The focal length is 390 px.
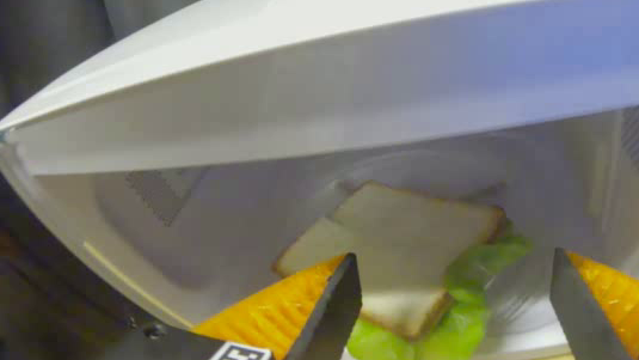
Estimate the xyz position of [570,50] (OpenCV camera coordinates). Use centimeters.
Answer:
(4.6, -2.7, 5.6)

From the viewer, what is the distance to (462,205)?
218 millimetres

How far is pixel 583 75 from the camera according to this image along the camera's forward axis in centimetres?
5.9

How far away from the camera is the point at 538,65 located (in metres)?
0.060

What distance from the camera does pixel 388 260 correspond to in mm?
213

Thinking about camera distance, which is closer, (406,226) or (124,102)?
(124,102)

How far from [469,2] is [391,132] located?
0.115 ft

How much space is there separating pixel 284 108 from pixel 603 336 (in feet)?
0.352

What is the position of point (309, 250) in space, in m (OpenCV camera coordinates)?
(-0.008, 0.050, 0.239)

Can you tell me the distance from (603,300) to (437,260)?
111 mm

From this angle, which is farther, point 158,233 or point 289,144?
point 158,233

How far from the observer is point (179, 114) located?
94mm

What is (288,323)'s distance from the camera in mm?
113

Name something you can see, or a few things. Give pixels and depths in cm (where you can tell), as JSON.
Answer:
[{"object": "open door", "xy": [7, 272]}, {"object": "sandwich", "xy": [403, 272], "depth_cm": 20.4}]

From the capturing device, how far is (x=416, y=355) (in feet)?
0.585

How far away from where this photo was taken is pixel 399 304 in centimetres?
19.1

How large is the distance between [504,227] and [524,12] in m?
0.178
